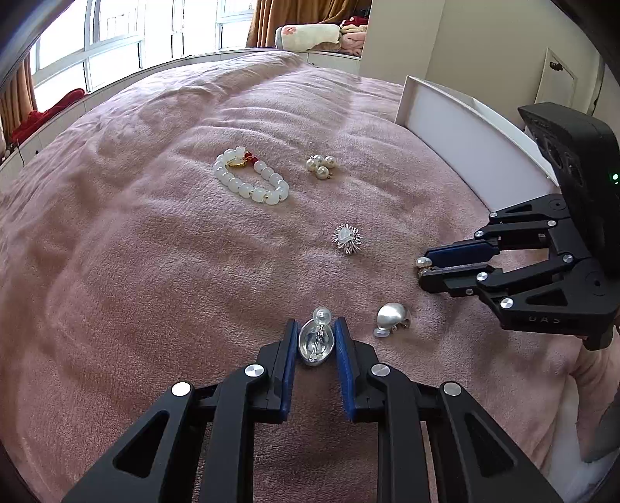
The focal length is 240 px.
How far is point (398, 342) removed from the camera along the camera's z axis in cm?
13.0

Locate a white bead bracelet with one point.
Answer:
(249, 179)

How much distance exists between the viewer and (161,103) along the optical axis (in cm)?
23.4

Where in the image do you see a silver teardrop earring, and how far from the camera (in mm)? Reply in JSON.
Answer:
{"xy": [315, 340], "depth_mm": 114}

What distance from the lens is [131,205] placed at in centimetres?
13.7

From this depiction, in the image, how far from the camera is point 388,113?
1.166ft

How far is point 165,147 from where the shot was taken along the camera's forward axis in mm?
193

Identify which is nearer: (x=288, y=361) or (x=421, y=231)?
(x=288, y=361)

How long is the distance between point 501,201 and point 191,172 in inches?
13.01

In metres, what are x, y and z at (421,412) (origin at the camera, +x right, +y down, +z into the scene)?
(0.037, 0.049, 0.063)

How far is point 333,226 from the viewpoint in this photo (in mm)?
167

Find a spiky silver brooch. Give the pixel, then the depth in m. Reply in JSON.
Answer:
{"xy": [347, 239], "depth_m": 0.156}

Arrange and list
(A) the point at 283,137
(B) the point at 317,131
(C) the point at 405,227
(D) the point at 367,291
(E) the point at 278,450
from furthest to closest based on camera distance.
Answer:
(B) the point at 317,131
(A) the point at 283,137
(C) the point at 405,227
(D) the point at 367,291
(E) the point at 278,450

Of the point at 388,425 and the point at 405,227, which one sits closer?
the point at 388,425

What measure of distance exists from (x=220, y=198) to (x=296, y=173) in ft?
0.24

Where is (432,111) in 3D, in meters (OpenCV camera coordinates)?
(0.181, -0.235, 0.268)

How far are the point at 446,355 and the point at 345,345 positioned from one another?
86mm

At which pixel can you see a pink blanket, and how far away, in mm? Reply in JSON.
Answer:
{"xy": [155, 270], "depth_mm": 113}

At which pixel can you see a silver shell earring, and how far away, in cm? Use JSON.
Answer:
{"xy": [390, 315], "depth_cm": 13.1}

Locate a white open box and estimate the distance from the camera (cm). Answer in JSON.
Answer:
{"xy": [464, 127], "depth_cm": 22.4}

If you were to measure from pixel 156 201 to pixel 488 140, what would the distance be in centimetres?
34.4

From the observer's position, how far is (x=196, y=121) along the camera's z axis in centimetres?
23.6

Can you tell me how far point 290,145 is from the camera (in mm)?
214
